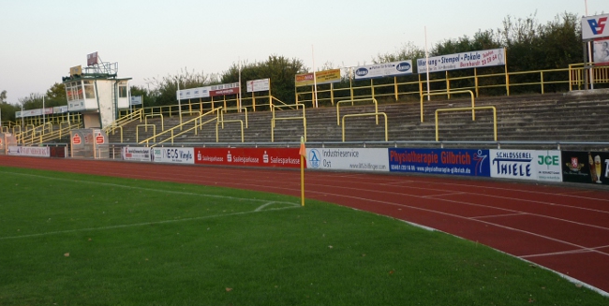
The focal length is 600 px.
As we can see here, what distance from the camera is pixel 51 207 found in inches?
632

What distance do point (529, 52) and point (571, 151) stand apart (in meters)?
25.0

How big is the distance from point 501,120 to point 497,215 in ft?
51.2

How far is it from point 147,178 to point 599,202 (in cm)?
1929

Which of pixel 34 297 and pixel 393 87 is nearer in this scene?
pixel 34 297

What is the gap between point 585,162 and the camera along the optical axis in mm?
18781

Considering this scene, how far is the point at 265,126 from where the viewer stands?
135 ft

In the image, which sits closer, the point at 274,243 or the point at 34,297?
the point at 34,297

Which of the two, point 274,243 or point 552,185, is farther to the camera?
point 552,185

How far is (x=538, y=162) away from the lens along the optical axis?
20.2 m

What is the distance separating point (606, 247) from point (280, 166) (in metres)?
20.6

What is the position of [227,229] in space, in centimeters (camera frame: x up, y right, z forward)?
(-151, -152, 1177)

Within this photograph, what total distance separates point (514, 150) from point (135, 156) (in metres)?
28.3

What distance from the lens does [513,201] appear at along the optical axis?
16.5 m

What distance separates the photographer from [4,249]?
10.2 meters

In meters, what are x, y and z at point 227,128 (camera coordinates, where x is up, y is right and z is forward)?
(1.76, -5.61, 43.67)

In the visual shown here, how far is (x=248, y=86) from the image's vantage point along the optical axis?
164 ft

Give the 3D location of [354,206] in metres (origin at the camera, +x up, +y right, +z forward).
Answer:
(-1.48, 1.38, 16.76)

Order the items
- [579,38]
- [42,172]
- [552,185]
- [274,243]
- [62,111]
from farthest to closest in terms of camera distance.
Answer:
[62,111] → [579,38] → [42,172] → [552,185] → [274,243]

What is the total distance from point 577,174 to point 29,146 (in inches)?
1967

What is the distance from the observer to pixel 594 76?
2962cm

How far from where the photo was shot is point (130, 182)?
24.7m

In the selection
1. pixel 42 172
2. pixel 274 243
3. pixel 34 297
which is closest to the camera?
pixel 34 297
